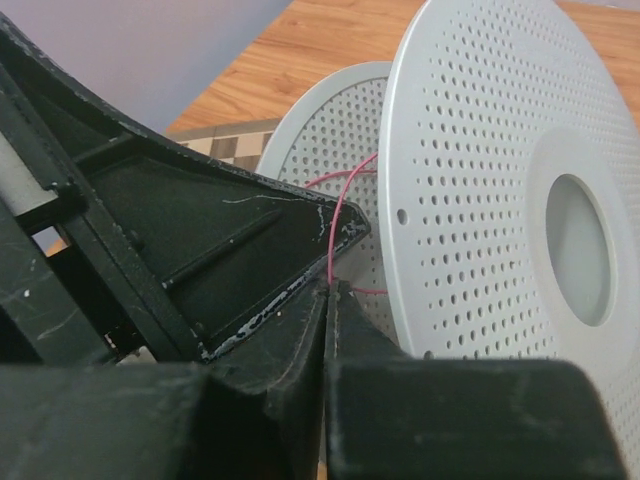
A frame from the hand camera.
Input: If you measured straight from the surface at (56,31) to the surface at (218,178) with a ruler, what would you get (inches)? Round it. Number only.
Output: 17
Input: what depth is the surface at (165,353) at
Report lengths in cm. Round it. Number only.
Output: 10
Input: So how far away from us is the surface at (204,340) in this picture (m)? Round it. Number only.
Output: 0.11
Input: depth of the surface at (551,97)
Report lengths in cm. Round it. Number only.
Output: 15
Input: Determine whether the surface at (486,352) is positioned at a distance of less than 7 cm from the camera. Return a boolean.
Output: False
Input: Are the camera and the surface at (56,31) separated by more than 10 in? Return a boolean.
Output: True
